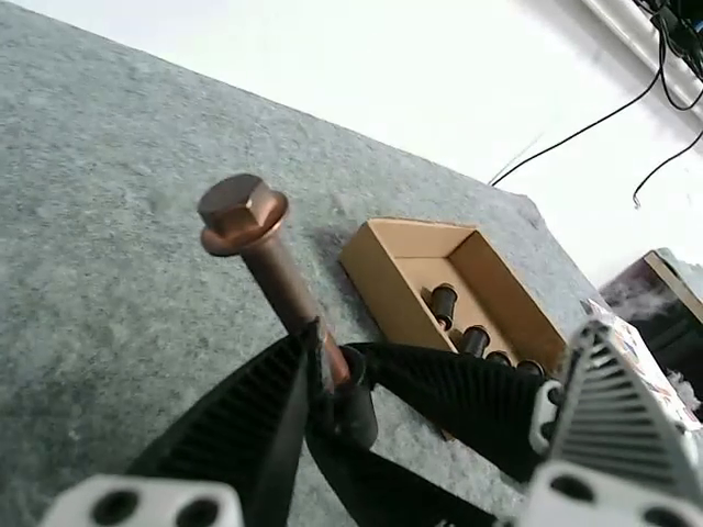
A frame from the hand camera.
Question: Estimate depth: the spot at pixel (175, 329). A rough figure will do.
Answer: The spot at pixel (175, 329) sits about 24 centimetres away.

Question: Quick sanity check: the sleeve @ (357, 412) more than 6.7 centimetres out from the camera?
Answer: yes

Question: camera to the spot at pixel (266, 408) distance pls
A rough figure will do.
Answer: It's 10 centimetres away.

